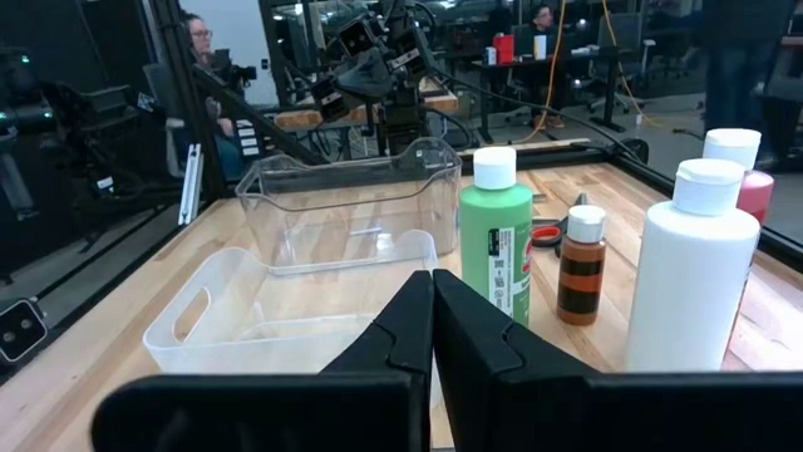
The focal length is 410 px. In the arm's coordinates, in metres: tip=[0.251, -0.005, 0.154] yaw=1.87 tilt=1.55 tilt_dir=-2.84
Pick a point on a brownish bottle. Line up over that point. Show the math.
Brownish bottle: at (584, 244)
Where the gripper would land: below the picture
Error right in the picture ≈ 0.121 m
Error up in the picture ≈ 0.196 m
Picture right, in the arm's axes = (cos(yaw), sin(yaw)) = (cos(1.87), sin(1.87)) = (-0.295, 0.956)
Picture up, in the arm's axes = (-sin(yaw), cos(yaw)) = (-0.956, -0.295)
Move = error right × picture right + error up × picture up = 0.121 × (-0.295, 0.956) + 0.196 × (-0.956, -0.295) = (-0.223, 0.058) m
Target = tip + move = (0.251, -0.005) + (-0.223, 0.058) = (0.028, 0.053) m
Distance to move = √((-0.223)² + 0.058²) = 0.230 m
Lined up before moving (within 0.02 m)? 0.230 ≥ 0.02, so no
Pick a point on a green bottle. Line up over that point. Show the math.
Green bottle: at (497, 200)
Where the gripper would land: below the picture
Error right in the picture ≈ 0.047 m
Error up in the picture ≈ 0.149 m
Picture right, in the arm's axes = (cos(yaw), sin(yaw)) = (cos(1.87), sin(1.87)) = (-0.295, 0.956)
Picture up, in the arm's axes = (-sin(yaw), cos(yaw)) = (-0.956, -0.295)
Move = error right × picture right + error up × picture up = 0.047 × (-0.295, 0.956) + 0.149 × (-0.956, -0.295) = (-0.156, 0.001) m
Target = tip + move = (0.251, -0.005) + (-0.156, 0.001) = (0.095, -0.004) m
Distance to move = √((-0.156)² + 0.001²) = 0.156 m
Lined up before moving (within 0.02 m)? 0.156 ≥ 0.02, so no
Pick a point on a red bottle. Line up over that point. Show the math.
Red bottle: at (732, 143)
Where the gripper would land: below the picture
Error right in the picture ≈ 0.192 m
Error up in the picture ≈ 0.153 m
Picture right, in the arm's axes = (cos(yaw), sin(yaw)) = (cos(1.87), sin(1.87)) = (-0.295, 0.956)
Picture up, in the arm's axes = (-sin(yaw), cos(yaw)) = (-0.956, -0.295)
Move = error right × picture right + error up × picture up = 0.192 × (-0.295, 0.956) + 0.153 × (-0.956, -0.295) = (-0.203, 0.138) m
Target = tip + move = (0.251, -0.005) + (-0.203, 0.138) = (0.048, 0.133) m
Distance to move = √((-0.203)² + 0.138²) = 0.245 m
Lined up before moving (within 0.02 m)? 0.245 ≥ 0.02, so no
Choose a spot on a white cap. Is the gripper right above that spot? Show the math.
White cap: at (494, 158)
Where the gripper would land: below the picture
Error right in the picture ≈ 0.048 m
Error up in the picture ≈ 0.160 m
Picture right, in the arm's axes = (cos(yaw), sin(yaw)) = (cos(1.87), sin(1.87)) = (-0.295, 0.956)
Picture up, in the arm's axes = (-sin(yaw), cos(yaw)) = (-0.956, -0.295)
Move = error right × picture right + error up × picture up = 0.048 × (-0.295, 0.956) + 0.160 × (-0.956, -0.295) = (-0.167, -0.001) m
Target = tip + move = (0.251, -0.005) + (-0.167, -0.001) = (0.084, -0.006) m
Distance to move = √((-0.167)² + (-0.001)²) = 0.167 m
Lined up (within 0.02 m)? 0.167 ≥ 0.02, so no
